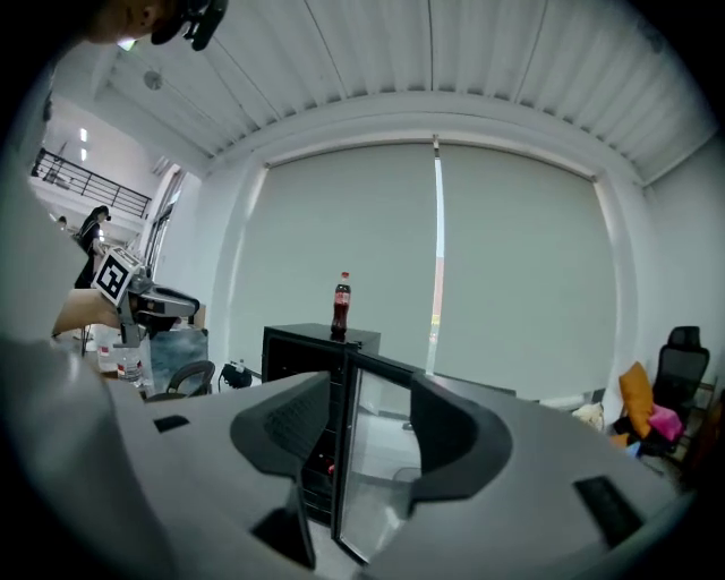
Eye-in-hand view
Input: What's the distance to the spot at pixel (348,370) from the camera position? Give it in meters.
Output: It's about 0.43 meters away.
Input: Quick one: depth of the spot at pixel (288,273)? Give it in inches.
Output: 50 inches or so.
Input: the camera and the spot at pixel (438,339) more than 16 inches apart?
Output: Yes.
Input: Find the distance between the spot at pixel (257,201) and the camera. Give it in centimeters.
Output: It's about 146 centimeters away.
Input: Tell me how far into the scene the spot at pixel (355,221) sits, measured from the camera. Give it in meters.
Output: Around 1.19 meters.
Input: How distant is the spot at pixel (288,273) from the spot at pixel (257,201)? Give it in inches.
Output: 37 inches or so.
